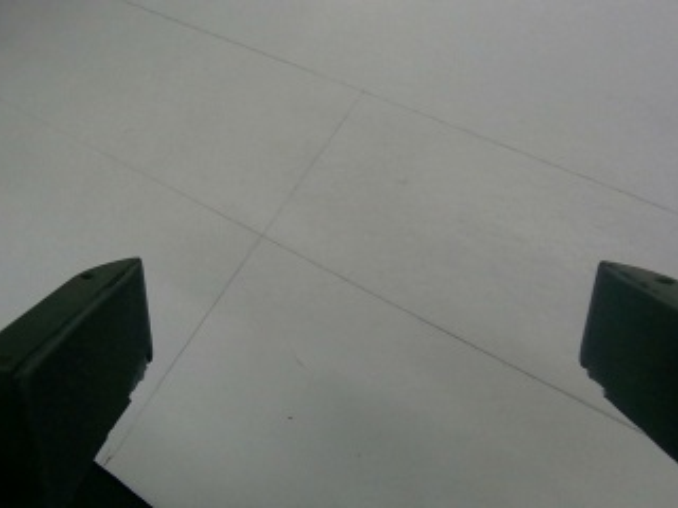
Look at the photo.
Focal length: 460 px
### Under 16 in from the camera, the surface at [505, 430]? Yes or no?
Yes

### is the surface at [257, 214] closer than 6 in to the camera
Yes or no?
No

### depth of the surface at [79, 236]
About 8.2 in

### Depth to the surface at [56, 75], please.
About 9.8 in

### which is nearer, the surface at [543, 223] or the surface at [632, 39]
The surface at [543, 223]

